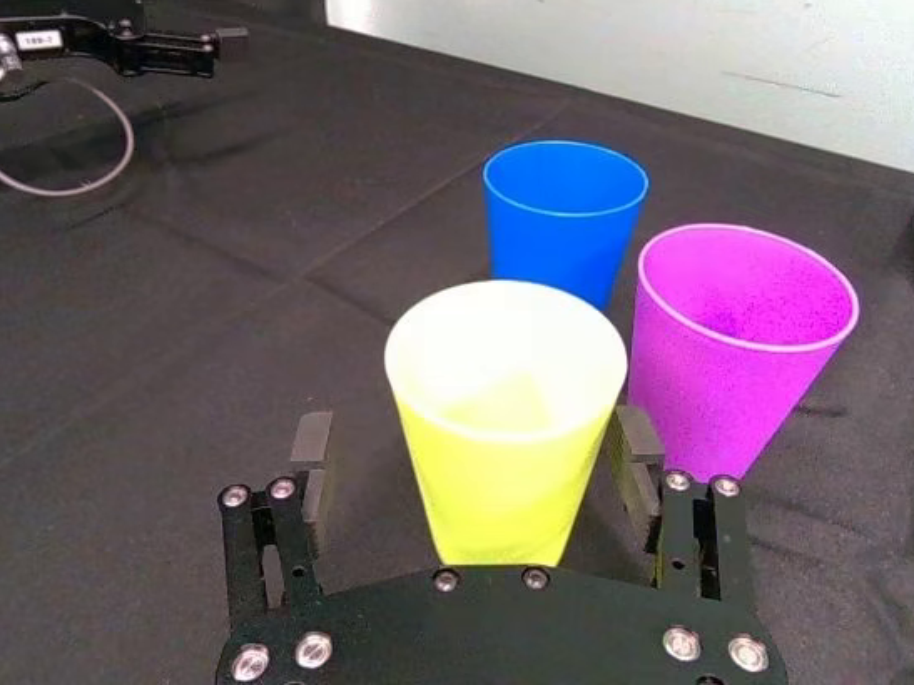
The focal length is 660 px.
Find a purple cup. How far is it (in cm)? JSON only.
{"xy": [746, 313], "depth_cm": 23.6}
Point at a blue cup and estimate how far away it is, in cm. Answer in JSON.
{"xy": [563, 199], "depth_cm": 29.7}
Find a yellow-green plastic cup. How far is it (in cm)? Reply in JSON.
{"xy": [500, 460], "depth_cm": 15.2}
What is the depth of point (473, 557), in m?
0.192
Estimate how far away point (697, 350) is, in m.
0.186
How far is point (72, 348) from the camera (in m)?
0.302
